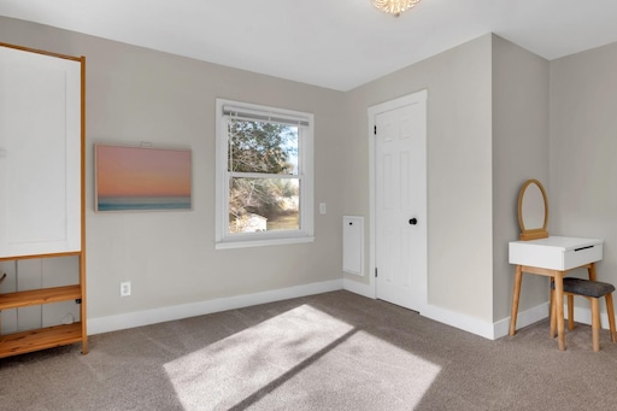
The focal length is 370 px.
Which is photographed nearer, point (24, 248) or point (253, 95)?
point (24, 248)

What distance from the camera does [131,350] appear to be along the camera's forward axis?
275cm

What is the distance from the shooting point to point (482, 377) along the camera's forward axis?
2.22m

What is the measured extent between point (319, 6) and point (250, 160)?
1759mm

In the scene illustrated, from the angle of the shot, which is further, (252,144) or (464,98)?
(252,144)

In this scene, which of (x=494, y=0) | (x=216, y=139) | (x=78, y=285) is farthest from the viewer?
(x=216, y=139)

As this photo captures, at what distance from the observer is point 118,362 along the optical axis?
2551mm

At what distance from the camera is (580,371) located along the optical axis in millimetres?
2255

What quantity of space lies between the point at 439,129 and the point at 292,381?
7.90 feet

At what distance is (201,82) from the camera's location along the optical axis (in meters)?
3.53

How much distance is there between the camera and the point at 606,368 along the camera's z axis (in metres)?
2.29

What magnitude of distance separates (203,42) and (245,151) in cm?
109

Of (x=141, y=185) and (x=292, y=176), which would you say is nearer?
(x=141, y=185)

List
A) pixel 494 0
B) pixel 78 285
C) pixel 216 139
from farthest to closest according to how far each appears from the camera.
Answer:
pixel 216 139, pixel 78 285, pixel 494 0

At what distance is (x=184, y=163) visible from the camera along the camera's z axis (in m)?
3.40

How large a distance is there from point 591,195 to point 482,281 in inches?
51.0

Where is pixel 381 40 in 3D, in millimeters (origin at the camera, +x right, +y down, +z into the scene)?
(611, -1375, 3018)

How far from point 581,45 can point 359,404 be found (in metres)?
3.36

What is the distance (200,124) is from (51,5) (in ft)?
4.36

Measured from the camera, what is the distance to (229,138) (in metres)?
3.73

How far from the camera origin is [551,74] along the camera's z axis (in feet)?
11.0

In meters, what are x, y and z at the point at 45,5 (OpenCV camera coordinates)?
(-1.81, -1.38, 2.62)

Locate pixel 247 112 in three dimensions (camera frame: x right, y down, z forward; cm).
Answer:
(-61, -94, 376)
